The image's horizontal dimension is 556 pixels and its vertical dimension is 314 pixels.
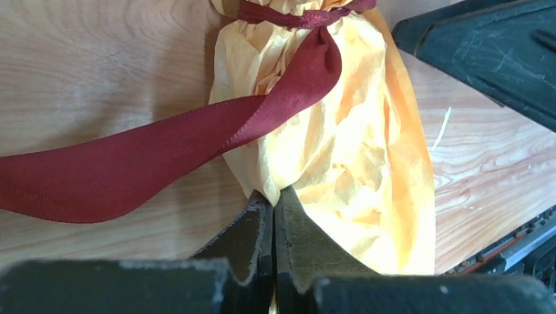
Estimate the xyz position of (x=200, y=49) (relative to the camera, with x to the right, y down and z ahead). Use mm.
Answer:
(-28, -39, 142)

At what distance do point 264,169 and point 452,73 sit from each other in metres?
0.07

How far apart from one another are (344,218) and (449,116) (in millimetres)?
152

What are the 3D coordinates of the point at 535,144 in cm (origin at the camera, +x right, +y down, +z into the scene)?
(25.2, -1.3, 38.2)

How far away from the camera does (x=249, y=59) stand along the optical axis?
0.12 meters

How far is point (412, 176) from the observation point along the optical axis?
175mm

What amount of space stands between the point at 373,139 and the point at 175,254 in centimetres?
8.8

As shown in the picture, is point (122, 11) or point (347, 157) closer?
point (122, 11)

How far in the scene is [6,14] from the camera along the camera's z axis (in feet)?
0.34

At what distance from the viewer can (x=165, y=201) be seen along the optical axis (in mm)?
143

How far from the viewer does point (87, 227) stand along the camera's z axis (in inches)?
5.00

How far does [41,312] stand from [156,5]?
0.12 m

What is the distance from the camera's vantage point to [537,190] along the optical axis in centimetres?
40.6

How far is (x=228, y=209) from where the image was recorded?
16.2cm

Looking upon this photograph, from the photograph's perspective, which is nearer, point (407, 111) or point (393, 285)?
point (393, 285)

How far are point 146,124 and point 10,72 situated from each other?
4.1 cm

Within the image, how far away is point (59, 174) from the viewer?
10.7cm

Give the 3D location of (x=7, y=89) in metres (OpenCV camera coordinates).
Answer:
(-0.075, -0.019, 0.107)

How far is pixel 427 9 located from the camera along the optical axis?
0.749ft

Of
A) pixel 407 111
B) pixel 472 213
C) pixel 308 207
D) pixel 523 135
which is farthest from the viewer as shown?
pixel 523 135

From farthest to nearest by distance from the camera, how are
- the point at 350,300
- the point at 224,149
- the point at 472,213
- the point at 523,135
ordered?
the point at 523,135 → the point at 472,213 → the point at 224,149 → the point at 350,300

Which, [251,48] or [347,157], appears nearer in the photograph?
[251,48]

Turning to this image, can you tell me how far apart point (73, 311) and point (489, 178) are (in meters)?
0.35
